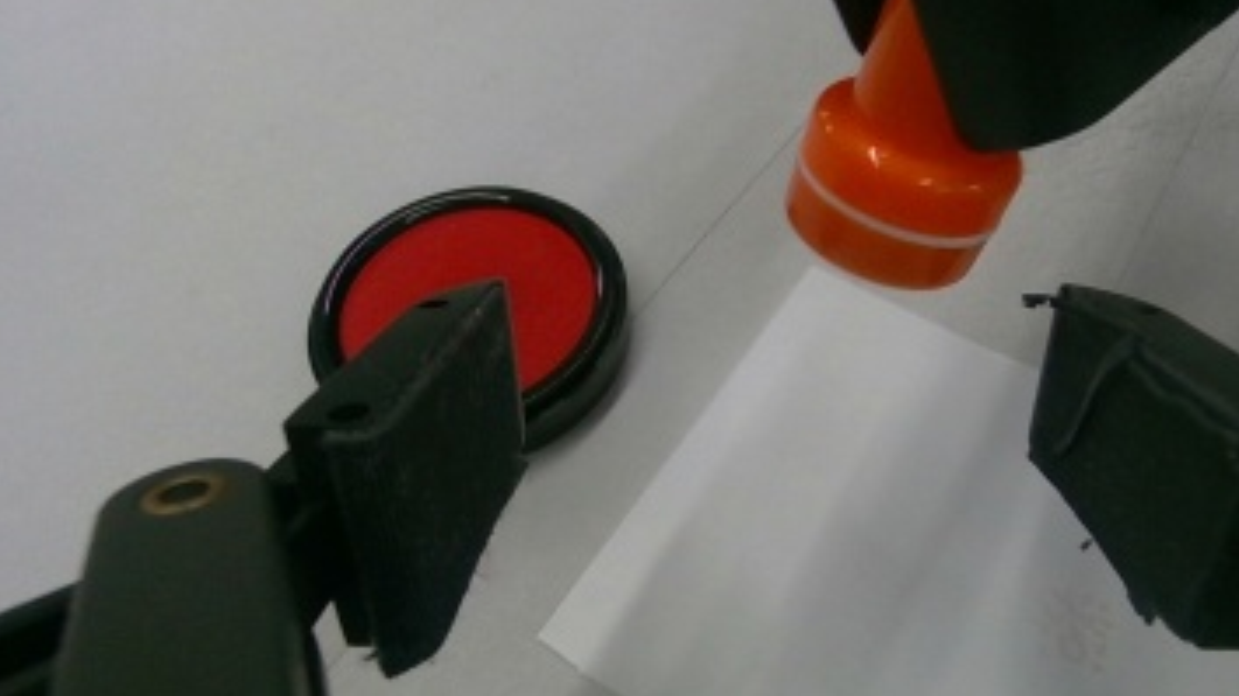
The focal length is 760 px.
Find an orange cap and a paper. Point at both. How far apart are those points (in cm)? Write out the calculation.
Orange cap: pixel (901, 197), depth ≈ 8.1 cm
Paper: pixel (845, 603), depth ≈ 14.3 cm
Offset across the image ≈ 6.0 cm
Depth offset = 14.3 - 8.1 = 6.2 cm
Total distance = √(offset across the image² + depth offset²) = √(6.0² + 6.2²) = 8.6 cm
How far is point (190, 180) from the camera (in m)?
0.200
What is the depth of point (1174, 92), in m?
0.215
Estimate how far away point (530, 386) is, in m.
0.154
